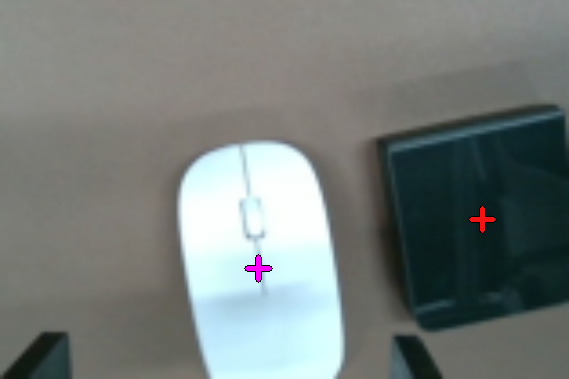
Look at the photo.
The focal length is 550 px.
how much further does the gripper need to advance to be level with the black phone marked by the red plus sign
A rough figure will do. 57 mm
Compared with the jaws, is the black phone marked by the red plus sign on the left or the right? Right
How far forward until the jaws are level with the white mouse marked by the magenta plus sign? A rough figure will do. 43 mm
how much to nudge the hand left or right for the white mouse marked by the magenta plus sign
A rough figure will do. Right by 8 mm
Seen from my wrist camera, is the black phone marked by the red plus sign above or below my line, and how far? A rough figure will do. Up by 34 mm
